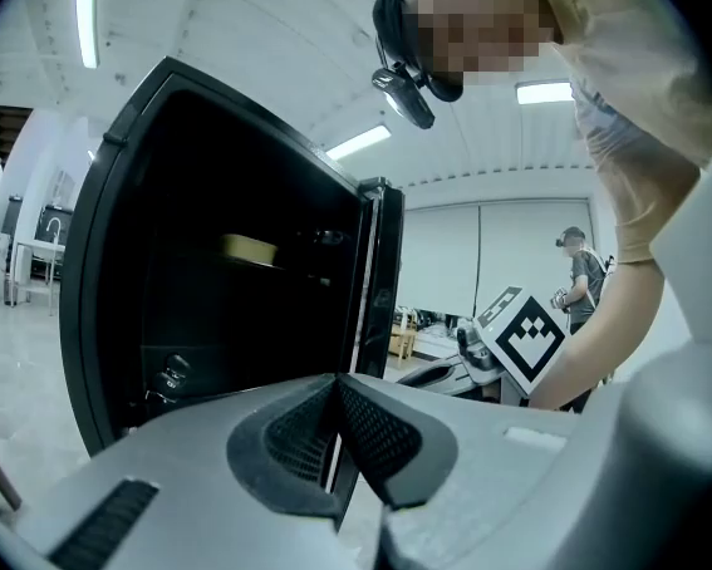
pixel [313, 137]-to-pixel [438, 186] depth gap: 0.9 m
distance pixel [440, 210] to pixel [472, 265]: 1.3 m
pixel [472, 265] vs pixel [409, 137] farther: pixel [472, 265]
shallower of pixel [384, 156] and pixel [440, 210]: pixel [384, 156]
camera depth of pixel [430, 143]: 2.3 m
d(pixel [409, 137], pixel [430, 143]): 0.3 m
